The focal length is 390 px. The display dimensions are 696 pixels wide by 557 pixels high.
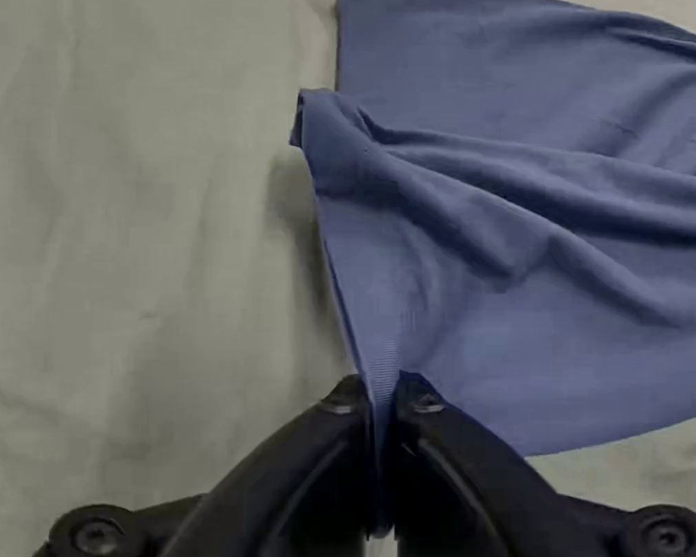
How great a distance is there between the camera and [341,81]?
200 mm

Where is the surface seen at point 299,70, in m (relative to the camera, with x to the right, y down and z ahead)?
(-0.030, -0.117, 0.203)

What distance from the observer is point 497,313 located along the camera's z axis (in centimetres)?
16.7

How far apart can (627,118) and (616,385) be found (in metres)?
0.162

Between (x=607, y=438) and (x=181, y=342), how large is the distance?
196mm

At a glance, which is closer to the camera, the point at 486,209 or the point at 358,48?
the point at 486,209

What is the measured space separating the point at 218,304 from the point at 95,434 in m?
0.082

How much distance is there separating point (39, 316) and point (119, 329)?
0.050m

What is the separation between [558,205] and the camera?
173mm

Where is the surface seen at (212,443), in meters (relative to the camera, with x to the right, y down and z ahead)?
(-0.053, 0.067, 0.144)

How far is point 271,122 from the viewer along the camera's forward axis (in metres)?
0.190

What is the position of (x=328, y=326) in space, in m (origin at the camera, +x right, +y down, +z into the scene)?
(-0.008, 0.020, 0.159)

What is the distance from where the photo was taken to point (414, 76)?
202mm

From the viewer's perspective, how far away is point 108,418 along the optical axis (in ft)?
0.473

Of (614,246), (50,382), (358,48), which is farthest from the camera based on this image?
(358,48)

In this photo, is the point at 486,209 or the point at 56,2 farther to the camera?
the point at 56,2

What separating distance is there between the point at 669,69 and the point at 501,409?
0.286 meters

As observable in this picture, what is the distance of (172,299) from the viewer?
6.30 inches

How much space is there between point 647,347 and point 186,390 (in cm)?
21.5

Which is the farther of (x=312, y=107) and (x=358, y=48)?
(x=358, y=48)

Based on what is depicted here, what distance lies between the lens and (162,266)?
0.539 feet

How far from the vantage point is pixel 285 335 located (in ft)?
0.515

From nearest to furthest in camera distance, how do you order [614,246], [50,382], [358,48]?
[50,382]
[614,246]
[358,48]
